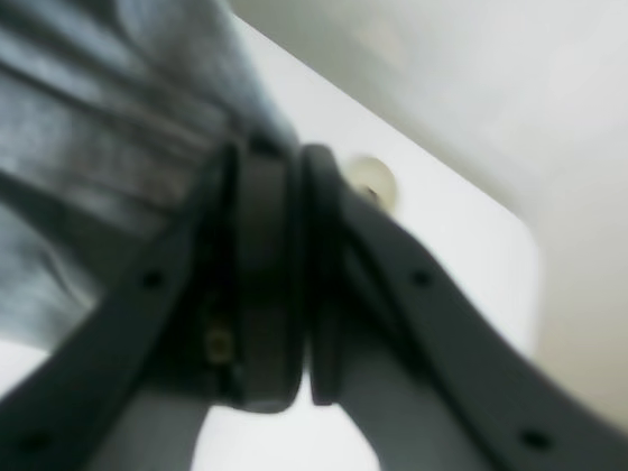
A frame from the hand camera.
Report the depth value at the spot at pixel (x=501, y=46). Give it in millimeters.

The distance from the camera to the spot at pixel (x=501, y=46) is 601 mm.

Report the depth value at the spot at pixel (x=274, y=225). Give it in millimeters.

The distance from the camera to the spot at pixel (x=274, y=225) is 96 mm.

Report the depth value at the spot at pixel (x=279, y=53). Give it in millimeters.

The distance from the camera to the spot at pixel (x=279, y=53) is 550 mm.

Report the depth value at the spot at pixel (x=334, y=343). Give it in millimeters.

The distance from the camera to the spot at pixel (x=334, y=343) is 101 mm.

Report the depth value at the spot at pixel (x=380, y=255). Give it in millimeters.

The distance from the camera to the spot at pixel (x=380, y=255) is 88 mm.

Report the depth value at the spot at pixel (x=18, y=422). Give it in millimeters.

The distance from the camera to the spot at pixel (x=18, y=422) is 59 mm.

